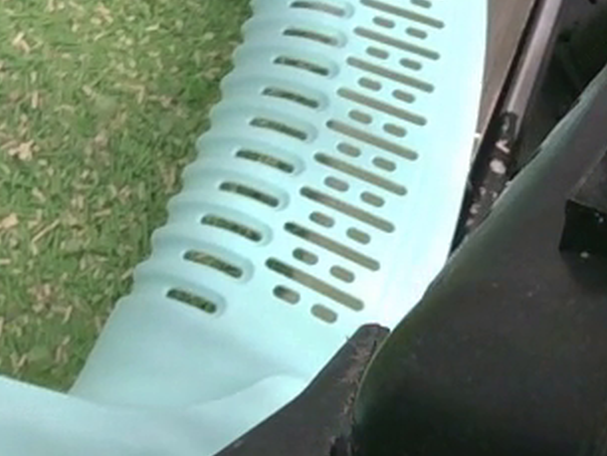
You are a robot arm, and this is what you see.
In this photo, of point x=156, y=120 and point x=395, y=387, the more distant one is point x=156, y=120.
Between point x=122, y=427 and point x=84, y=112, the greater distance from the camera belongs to point x=84, y=112.
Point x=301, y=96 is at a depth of 29.0 centimeters.
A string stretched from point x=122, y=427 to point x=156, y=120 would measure 18.7 centimeters.
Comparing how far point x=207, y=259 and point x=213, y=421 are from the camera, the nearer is point x=213, y=421.
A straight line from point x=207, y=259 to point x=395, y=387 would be 17.7 centimeters long.
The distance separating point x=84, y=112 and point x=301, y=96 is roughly 11.3 centimeters.
